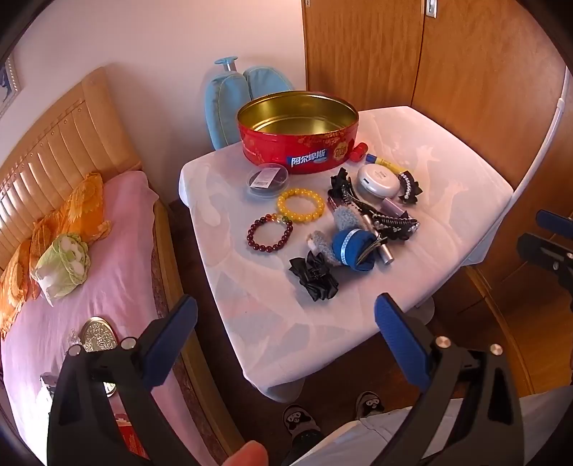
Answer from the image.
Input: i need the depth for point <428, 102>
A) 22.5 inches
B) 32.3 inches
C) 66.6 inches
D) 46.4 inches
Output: A) 22.5 inches
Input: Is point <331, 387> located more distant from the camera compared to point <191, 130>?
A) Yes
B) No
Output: B) No
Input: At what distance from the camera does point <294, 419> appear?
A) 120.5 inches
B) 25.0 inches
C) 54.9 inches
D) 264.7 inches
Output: B) 25.0 inches
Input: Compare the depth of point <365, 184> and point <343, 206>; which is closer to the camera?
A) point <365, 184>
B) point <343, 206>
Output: B) point <343, 206>
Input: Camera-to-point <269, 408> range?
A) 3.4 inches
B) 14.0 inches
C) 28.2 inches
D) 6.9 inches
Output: C) 28.2 inches
